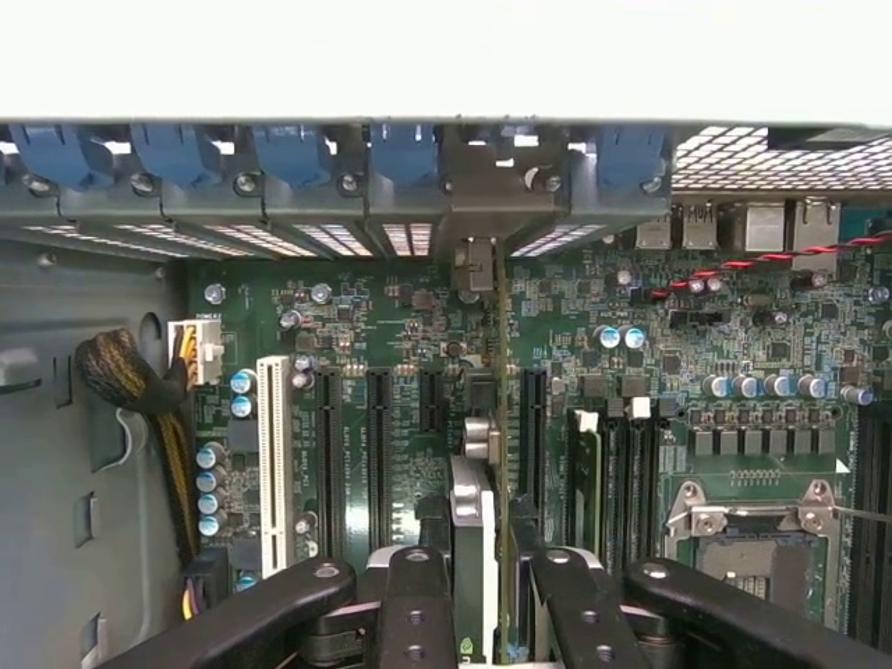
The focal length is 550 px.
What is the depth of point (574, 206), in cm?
11.1
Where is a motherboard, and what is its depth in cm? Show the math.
Position in the image: (683, 424)
Opposite edges: (195, 413), (860, 438)
Apparent size = sqrt((860 - 195)^2 + (438 - 413)^2) = 665 px
True size: about 27.5 cm
Distance from the camera = focal length * true size / apparent size = 550 * 27.5 / 665 = 22.7 cm
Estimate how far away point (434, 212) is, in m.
0.11
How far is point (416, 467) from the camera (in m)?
0.22
